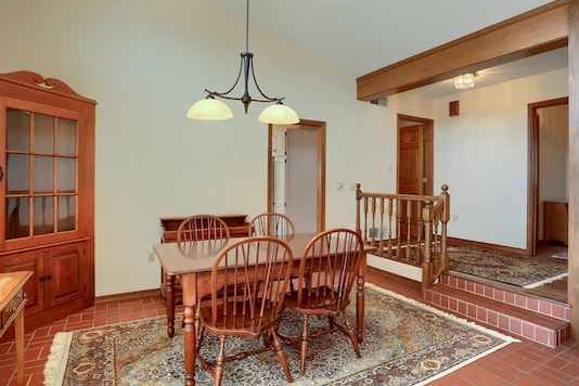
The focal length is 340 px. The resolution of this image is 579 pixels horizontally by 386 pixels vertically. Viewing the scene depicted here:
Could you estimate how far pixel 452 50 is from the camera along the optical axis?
348 cm

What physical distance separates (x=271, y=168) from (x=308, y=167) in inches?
67.5

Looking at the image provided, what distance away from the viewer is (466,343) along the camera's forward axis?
8.53 ft

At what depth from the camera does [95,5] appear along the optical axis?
3.61 metres

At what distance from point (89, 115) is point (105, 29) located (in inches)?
38.0

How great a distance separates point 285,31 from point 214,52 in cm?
98

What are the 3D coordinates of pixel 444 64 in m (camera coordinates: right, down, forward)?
(1.70, -1.41, 3.58)

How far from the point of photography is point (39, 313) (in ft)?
10.1

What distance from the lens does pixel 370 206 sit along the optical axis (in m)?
5.36

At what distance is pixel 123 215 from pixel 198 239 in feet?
2.85

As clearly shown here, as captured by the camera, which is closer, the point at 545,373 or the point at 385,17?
the point at 545,373

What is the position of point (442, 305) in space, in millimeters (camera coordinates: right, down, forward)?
(1556, 1132, 3360)

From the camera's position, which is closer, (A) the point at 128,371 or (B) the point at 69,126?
(A) the point at 128,371

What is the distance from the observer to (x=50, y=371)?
2.36 m

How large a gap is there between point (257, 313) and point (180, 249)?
2.64ft

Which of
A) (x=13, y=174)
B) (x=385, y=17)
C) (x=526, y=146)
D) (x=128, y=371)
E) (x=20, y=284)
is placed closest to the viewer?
(x=20, y=284)

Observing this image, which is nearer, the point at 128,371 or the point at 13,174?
the point at 128,371

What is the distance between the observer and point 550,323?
8.56 feet

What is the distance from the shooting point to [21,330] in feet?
6.81

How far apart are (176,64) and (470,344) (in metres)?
4.04

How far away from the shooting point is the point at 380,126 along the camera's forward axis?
5470 mm

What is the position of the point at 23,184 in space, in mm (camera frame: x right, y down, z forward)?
(-2216, -72, 3008)

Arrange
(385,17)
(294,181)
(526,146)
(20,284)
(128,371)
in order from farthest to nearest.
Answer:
1. (294,181)
2. (526,146)
3. (385,17)
4. (128,371)
5. (20,284)
